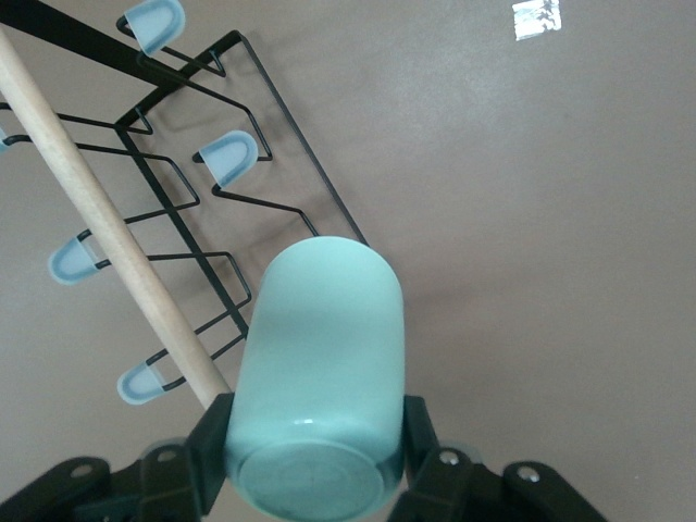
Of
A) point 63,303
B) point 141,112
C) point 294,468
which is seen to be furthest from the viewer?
point 63,303

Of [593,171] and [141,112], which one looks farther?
[141,112]

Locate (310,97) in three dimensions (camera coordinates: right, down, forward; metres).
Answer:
(-0.031, -0.129, 0.327)

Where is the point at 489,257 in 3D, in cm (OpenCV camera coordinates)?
(10.8, -0.4, 32.6)

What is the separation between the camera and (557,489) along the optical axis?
9.9cm

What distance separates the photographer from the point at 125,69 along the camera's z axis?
0.23 m

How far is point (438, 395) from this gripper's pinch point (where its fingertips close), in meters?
0.21

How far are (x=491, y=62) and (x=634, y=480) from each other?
1.145 feet

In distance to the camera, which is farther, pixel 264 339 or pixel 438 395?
pixel 438 395

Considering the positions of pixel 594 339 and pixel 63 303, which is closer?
pixel 594 339

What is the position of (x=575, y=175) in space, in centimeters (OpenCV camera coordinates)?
(16.5, -6.4, 30.6)

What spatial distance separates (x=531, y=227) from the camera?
0.32 meters

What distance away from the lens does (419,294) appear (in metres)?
0.34

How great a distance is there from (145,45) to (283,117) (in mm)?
152

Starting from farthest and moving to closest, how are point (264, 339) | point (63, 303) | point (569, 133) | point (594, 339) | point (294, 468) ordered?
point (63, 303) > point (594, 339) > point (569, 133) > point (264, 339) > point (294, 468)

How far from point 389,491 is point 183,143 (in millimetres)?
320

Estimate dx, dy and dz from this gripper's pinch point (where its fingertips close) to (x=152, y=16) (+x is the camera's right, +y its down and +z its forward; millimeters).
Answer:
(-77, -169, 21)

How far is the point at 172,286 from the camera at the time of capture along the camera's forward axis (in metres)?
0.38

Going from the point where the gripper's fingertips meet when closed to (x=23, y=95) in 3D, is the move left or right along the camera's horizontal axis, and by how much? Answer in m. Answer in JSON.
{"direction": "left", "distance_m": 0.121}

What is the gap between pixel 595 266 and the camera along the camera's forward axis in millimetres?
315

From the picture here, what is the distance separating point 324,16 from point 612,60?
20.8 centimetres

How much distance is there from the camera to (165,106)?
346 millimetres

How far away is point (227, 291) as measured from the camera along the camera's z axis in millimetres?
368

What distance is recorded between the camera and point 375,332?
14.9cm

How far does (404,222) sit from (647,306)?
194 millimetres

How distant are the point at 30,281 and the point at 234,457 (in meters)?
0.39

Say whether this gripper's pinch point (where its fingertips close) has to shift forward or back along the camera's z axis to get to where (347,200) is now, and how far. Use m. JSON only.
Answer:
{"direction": "forward", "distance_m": 0.173}
